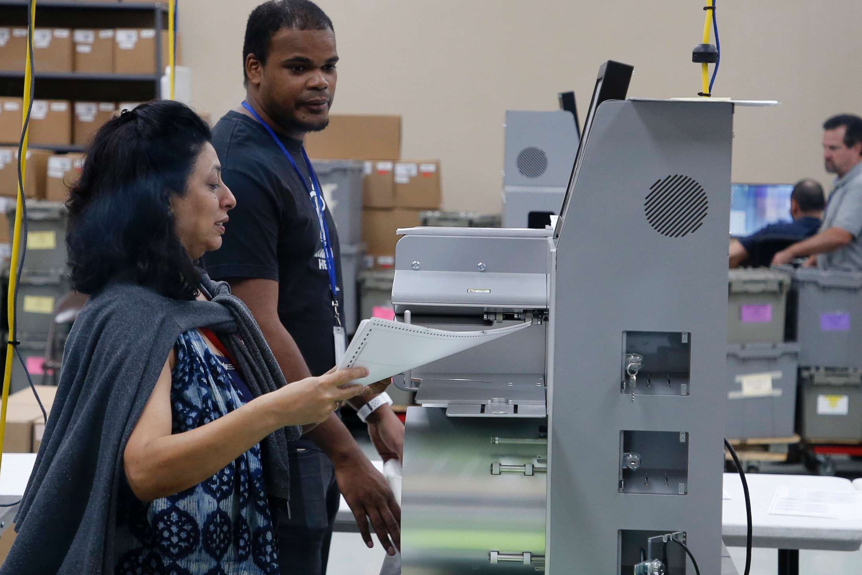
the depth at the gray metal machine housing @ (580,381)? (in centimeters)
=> 249.7cm
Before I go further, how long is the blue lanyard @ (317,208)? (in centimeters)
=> 49.9cm
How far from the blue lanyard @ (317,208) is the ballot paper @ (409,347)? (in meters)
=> 0.823m
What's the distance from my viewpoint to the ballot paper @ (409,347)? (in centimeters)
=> 232.0cm
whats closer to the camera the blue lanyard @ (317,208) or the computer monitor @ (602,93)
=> The computer monitor
